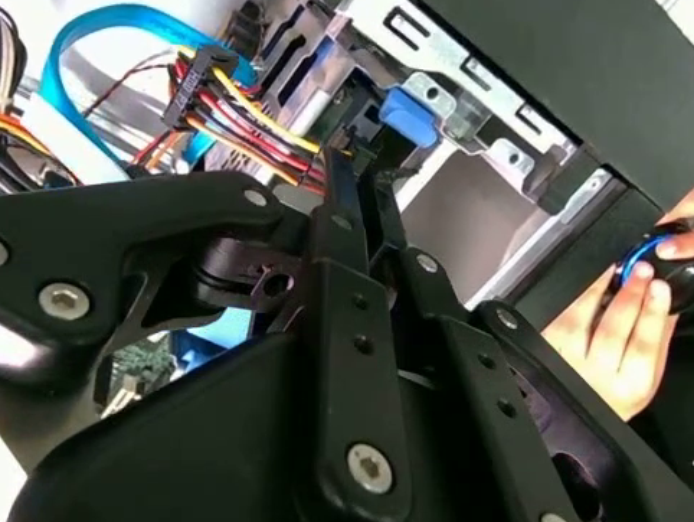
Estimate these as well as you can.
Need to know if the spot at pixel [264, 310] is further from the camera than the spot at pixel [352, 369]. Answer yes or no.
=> Yes
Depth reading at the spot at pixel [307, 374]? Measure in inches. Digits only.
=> 3.1
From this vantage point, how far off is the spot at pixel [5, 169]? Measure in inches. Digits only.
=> 8.7
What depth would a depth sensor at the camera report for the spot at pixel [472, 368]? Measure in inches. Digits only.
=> 3.6
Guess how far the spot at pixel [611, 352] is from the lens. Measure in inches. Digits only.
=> 16.3
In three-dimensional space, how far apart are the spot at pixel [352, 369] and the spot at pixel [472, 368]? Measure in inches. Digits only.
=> 0.9
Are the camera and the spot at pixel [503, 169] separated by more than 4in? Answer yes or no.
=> Yes
